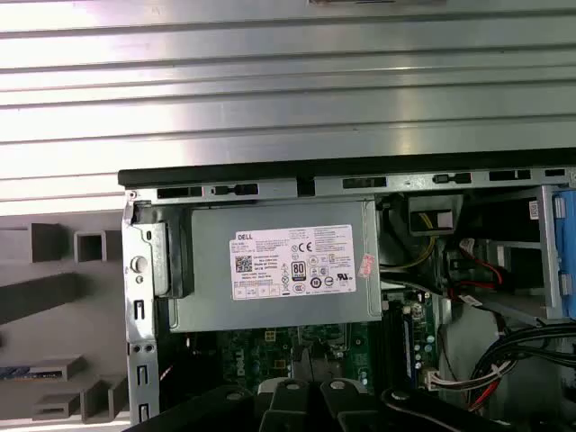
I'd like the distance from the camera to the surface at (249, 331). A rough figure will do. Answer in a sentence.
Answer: The camera is 14 in from the surface at (249, 331).
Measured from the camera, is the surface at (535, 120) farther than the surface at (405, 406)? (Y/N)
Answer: Y
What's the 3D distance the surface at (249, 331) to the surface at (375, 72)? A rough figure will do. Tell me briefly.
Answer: About 12 in.
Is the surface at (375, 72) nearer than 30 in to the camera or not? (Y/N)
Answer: Y
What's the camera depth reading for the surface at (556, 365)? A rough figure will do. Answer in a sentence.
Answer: That's 15 in.
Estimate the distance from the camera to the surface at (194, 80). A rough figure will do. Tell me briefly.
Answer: Approximately 15 in.
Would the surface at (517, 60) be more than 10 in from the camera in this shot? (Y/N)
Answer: Y
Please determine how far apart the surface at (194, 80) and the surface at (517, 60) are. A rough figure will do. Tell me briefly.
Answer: Approximately 14 in.
